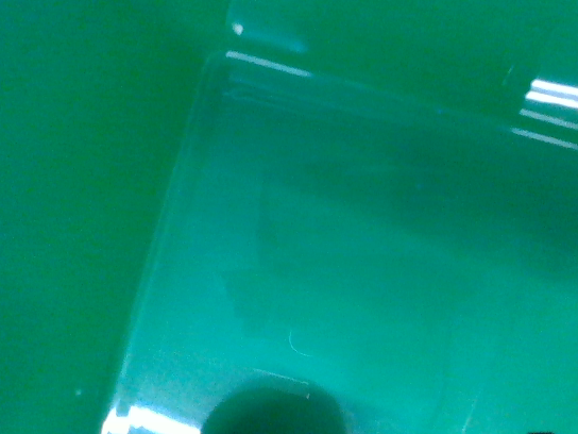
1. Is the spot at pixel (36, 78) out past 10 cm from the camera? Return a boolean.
true
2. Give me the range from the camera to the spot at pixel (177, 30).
20.8 cm
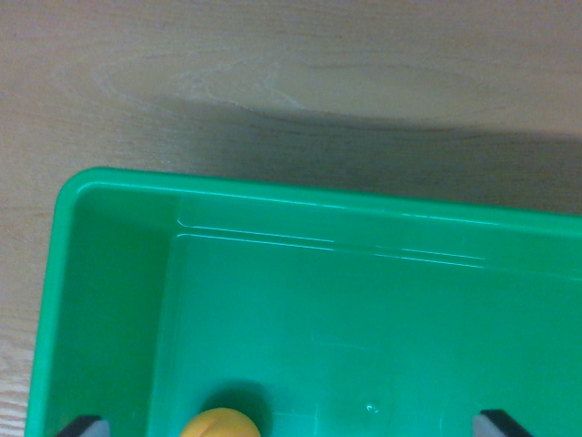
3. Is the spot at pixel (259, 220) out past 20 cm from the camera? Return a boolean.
true
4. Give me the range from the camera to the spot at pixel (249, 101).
44.4 cm
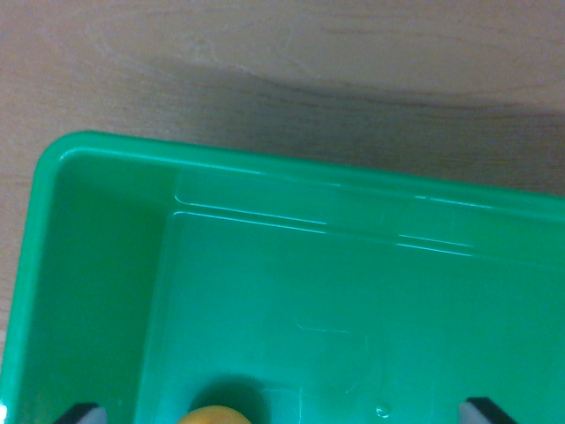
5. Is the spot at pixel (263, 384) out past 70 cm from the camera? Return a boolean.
false
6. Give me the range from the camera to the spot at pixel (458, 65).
37.7 cm
